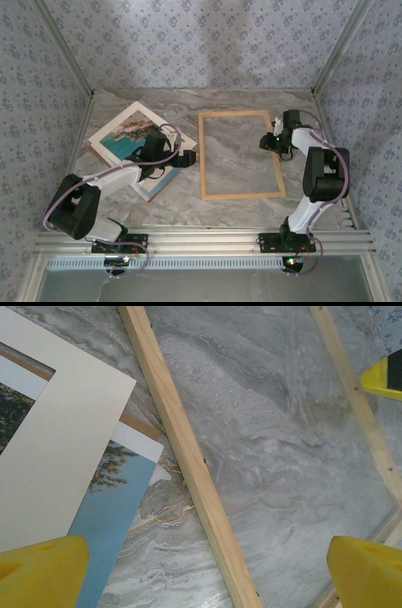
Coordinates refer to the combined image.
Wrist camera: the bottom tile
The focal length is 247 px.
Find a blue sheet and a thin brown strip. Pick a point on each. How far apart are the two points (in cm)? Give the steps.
Blue sheet: at (119, 495), depth: about 16.9 cm
Thin brown strip: at (139, 425), depth: about 19.0 cm
Difference in the image plane: about 5.1 cm
Depth difference = 19.0 - 16.9 = 2.1 cm
Distance = sqrt(difference in the image plane^2 + depth difference^2) = sqrt(5.1^2 + 2.1^2) = 5.5 cm
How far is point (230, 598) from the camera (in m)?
0.195
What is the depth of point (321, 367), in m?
0.358
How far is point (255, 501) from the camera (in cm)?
23.3
